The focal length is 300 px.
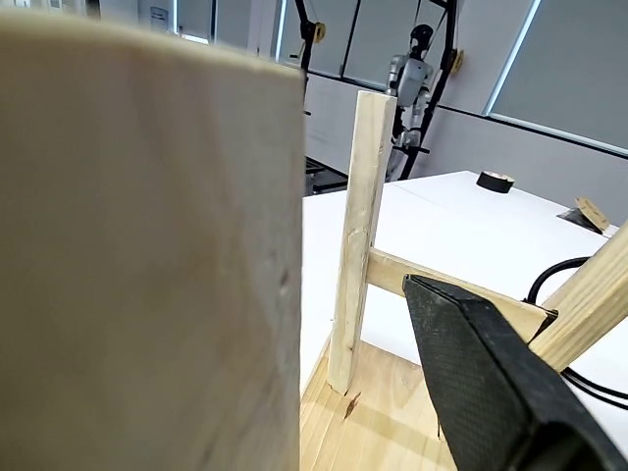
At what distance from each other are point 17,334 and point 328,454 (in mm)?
217

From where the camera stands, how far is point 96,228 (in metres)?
0.061

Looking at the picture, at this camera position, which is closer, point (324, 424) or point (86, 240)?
point (86, 240)

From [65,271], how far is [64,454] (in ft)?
0.106

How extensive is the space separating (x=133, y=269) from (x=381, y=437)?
0.236 meters

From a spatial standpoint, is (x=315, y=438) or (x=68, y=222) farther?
(x=315, y=438)

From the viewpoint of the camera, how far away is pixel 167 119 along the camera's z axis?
0.061 metres

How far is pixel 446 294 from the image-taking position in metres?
0.077

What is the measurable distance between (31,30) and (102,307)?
5.4cm

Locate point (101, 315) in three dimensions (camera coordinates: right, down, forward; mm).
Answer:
(-43, 12, 60)

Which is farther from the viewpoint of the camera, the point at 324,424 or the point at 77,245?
the point at 324,424

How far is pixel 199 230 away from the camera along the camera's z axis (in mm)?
67

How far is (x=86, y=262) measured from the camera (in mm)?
60

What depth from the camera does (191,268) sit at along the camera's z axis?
0.222ft

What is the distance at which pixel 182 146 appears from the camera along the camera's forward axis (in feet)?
0.205

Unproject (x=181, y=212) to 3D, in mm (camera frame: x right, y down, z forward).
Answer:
(-29, -10, 65)

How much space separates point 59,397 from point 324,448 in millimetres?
217

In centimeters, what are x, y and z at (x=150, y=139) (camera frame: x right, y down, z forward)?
(-3.3, -2.4, 6.1)

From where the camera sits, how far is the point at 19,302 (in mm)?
51

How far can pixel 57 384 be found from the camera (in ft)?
0.144
